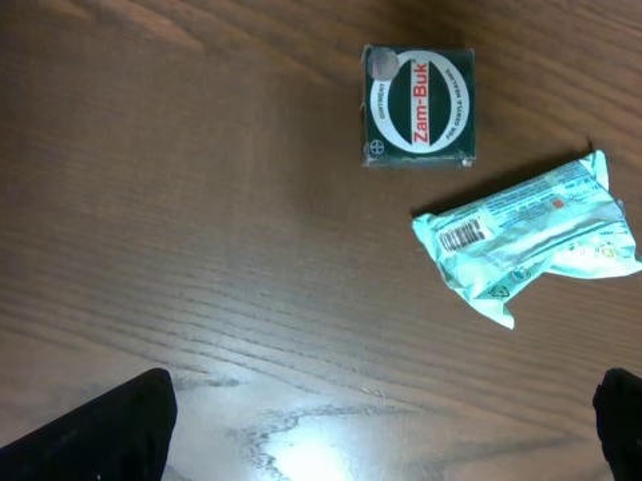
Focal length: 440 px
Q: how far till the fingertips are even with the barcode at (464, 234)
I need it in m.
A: 0.150 meters
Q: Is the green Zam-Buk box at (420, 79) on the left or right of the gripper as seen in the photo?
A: right
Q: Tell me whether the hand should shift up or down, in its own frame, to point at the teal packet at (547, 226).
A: down
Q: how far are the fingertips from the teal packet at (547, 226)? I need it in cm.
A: 17.7 centimeters
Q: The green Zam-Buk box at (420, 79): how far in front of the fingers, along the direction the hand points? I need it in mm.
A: 182 millimeters
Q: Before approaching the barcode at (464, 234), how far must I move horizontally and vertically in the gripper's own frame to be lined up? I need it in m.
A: 0.046 meters right and 0.032 meters down
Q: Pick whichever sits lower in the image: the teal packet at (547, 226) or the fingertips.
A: the fingertips
